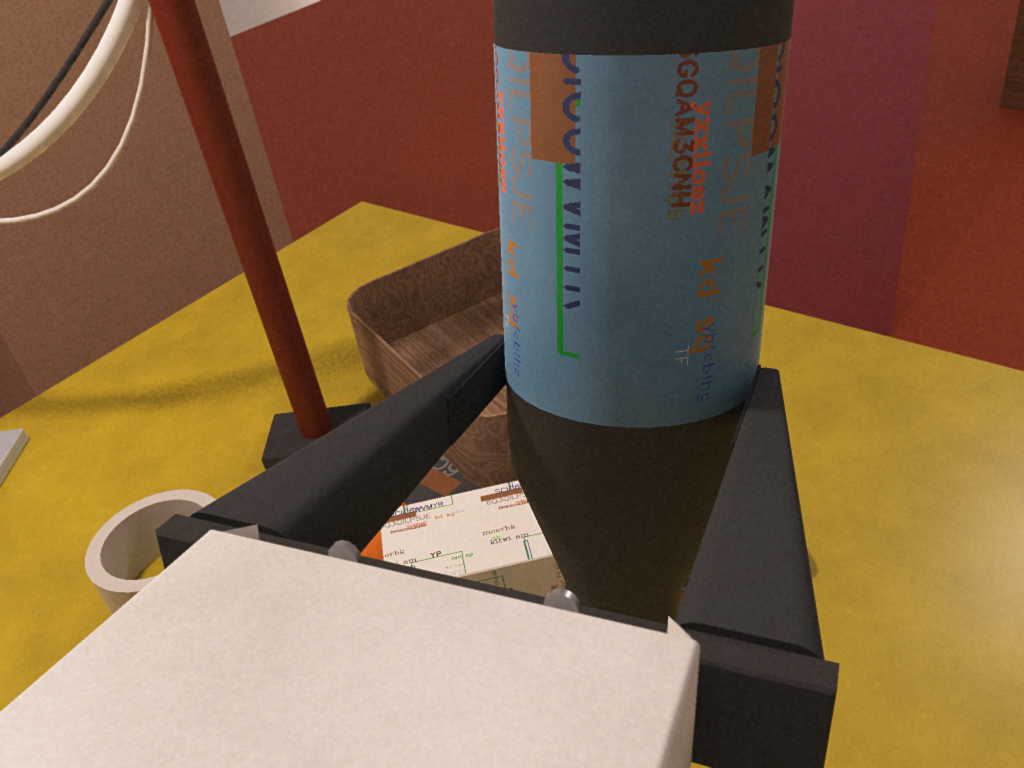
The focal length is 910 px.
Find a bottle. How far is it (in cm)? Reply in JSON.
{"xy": [633, 270], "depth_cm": 17.9}
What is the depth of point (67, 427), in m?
0.844
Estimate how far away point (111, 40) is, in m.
0.569
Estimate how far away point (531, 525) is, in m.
0.525
